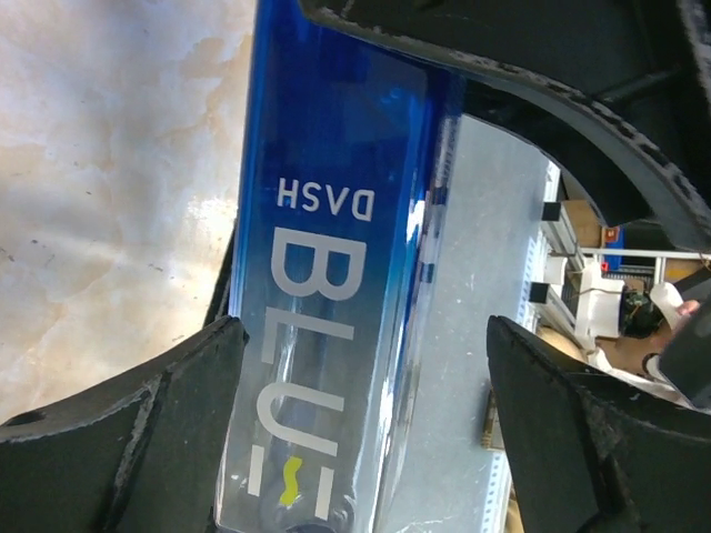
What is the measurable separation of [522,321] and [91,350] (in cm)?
59.0

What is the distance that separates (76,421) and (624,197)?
6.72 inches

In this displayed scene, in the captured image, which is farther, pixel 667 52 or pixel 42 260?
pixel 42 260

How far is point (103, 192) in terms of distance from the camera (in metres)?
0.177

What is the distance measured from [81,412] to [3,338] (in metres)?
0.103

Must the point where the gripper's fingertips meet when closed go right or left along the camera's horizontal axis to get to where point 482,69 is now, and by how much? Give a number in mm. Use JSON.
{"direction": "right", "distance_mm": 27}

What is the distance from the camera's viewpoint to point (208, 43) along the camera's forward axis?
0.210m

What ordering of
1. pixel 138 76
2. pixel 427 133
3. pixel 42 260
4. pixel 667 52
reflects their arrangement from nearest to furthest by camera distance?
pixel 667 52, pixel 427 133, pixel 42 260, pixel 138 76

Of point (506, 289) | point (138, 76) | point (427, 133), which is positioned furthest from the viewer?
point (506, 289)

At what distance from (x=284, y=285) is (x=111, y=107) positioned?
0.332ft

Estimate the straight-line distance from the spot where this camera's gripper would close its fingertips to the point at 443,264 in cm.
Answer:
28.8

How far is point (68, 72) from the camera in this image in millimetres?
164

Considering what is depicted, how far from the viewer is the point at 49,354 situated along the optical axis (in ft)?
0.544

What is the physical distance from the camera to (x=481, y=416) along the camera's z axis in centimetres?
54.0

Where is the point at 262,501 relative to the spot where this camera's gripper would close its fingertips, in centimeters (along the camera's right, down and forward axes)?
(-3.2, 5.5, 0.1)

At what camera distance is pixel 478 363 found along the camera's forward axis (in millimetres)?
519

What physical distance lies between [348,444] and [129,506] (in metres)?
0.072

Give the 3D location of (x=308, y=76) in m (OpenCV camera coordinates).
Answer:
(-0.013, -0.052, 0.132)

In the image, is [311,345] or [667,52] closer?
[667,52]

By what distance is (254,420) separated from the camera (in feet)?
0.487

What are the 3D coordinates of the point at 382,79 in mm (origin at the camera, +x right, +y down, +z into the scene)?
(7, -50, 128)

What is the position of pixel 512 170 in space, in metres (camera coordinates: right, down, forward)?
(0.189, -0.115, 0.574)

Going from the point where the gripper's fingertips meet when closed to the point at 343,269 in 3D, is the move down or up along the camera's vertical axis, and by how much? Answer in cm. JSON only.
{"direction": "up", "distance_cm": 1.9}

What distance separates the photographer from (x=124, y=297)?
18.7cm

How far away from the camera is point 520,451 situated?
0.118 meters

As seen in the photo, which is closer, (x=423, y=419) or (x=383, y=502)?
(x=383, y=502)

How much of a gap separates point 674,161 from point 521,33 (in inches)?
1.70
